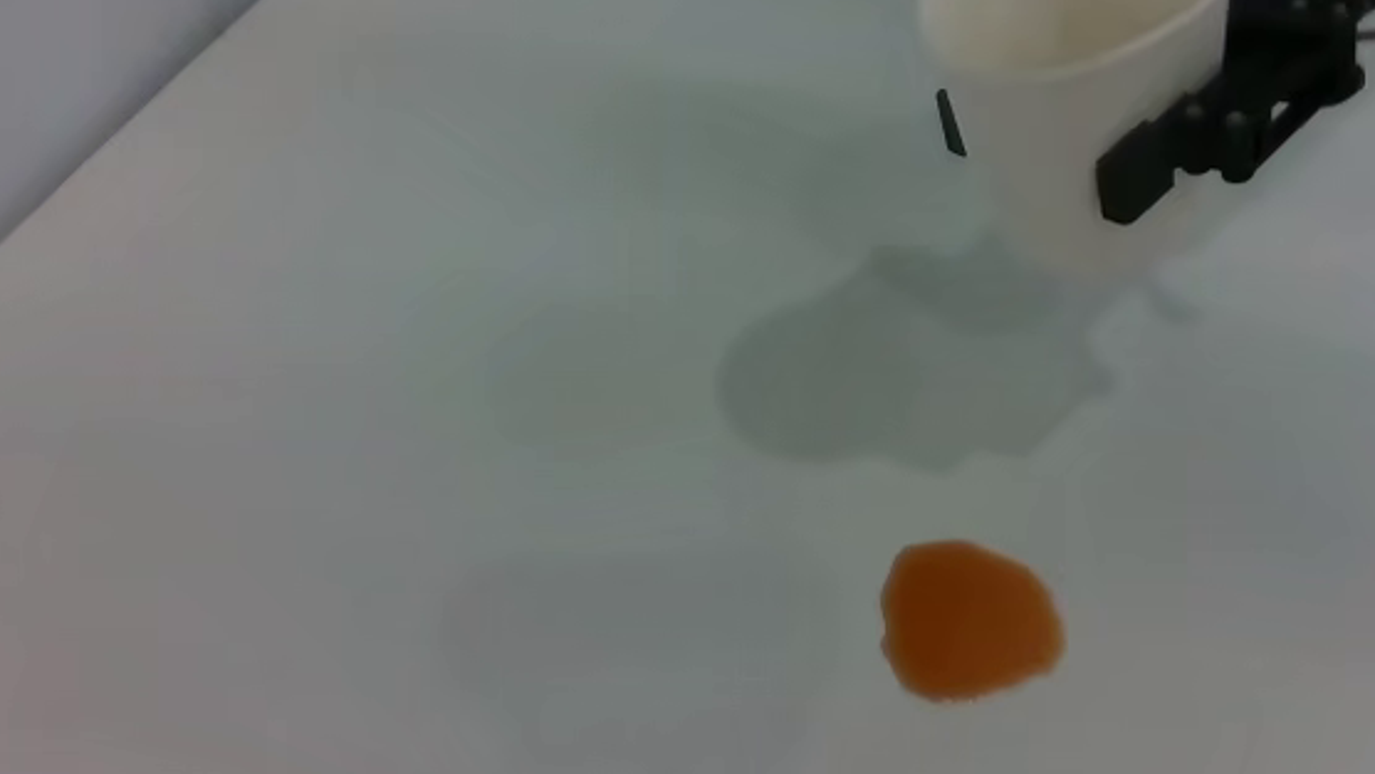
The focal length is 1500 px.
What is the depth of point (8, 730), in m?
0.365
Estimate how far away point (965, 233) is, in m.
0.531
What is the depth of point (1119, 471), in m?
0.448
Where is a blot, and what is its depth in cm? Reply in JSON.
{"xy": [973, 626], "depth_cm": 40.2}
